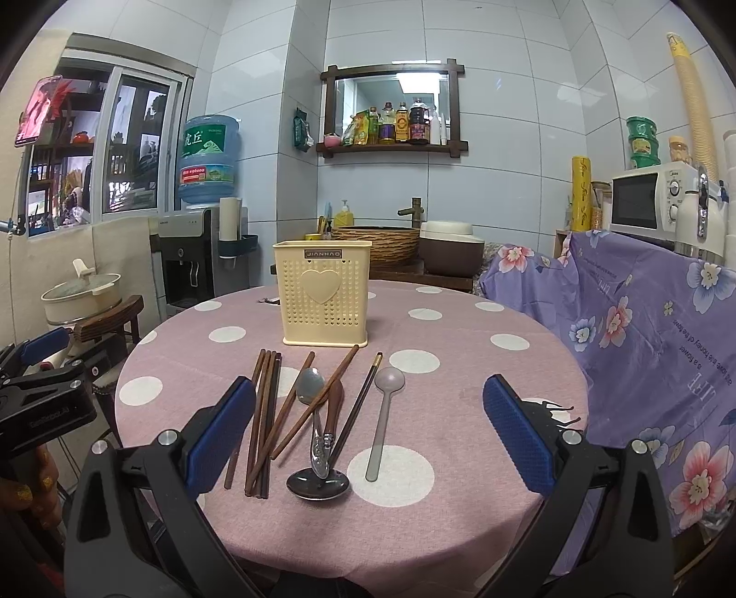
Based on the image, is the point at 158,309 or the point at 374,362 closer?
the point at 374,362

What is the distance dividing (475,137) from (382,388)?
136.1cm

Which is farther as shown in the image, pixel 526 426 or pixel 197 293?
pixel 197 293

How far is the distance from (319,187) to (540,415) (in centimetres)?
155.4

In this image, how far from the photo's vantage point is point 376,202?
1407 millimetres

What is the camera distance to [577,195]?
0.953 metres

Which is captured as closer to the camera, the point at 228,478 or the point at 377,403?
the point at 228,478

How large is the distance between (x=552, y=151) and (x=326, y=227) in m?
1.281

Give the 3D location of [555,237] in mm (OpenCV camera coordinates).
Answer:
(969, -310, 1214)

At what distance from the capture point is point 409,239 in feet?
3.499

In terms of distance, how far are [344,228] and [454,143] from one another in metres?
0.706

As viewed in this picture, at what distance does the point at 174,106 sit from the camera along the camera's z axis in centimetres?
88.7

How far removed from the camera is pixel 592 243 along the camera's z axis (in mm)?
826

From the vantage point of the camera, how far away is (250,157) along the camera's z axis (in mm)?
1084

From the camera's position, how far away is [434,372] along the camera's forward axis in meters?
0.361

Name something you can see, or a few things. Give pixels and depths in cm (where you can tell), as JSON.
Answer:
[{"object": "round table", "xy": [460, 405], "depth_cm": 28.9}, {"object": "ladle", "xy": [318, 482], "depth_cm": 18.0}, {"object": "clear plastic spoon", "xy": [384, 414]}, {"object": "single chopstick", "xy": [316, 405], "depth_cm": 27.7}, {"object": "cream holder", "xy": [321, 294], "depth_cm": 40.7}, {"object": "dark chopstick", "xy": [359, 405], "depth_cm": 29.1}]

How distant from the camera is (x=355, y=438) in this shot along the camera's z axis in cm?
24.3

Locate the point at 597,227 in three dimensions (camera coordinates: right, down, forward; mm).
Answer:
(1009, -308, 914)
